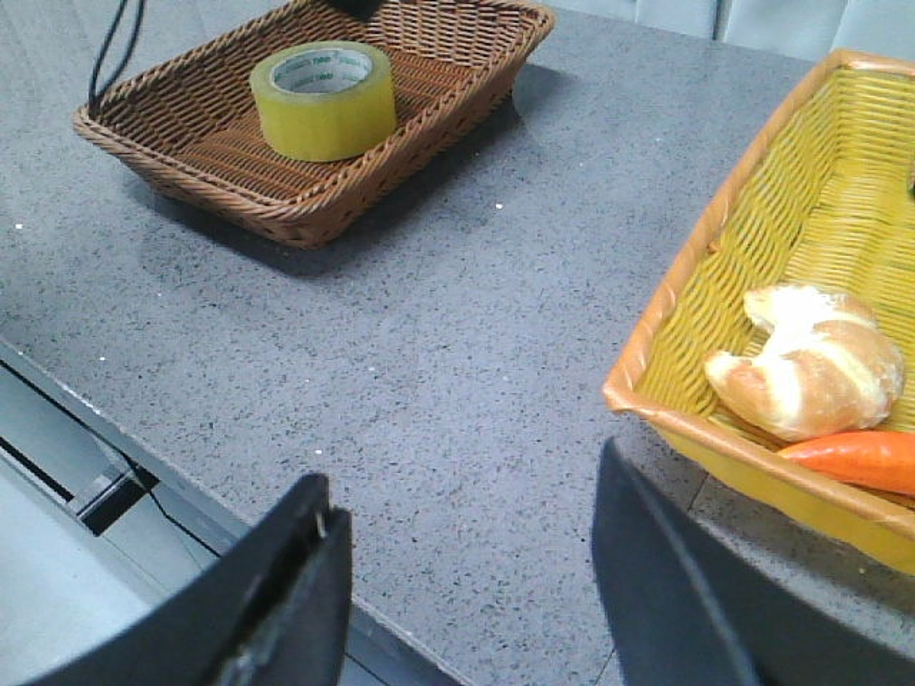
Where in 3D space is the croissant, relative to the camera? Use the camera axes x right, y down, z forward and give the answer in cm. Answer: (17.2, 2.2, 32.6)
If the gripper had to move its fingertip point to the carrot, what x, y, z displacement in cm along the camera axes (x right, y down, z forward) would that be? Answer: (17.9, 2.6, 19.7)
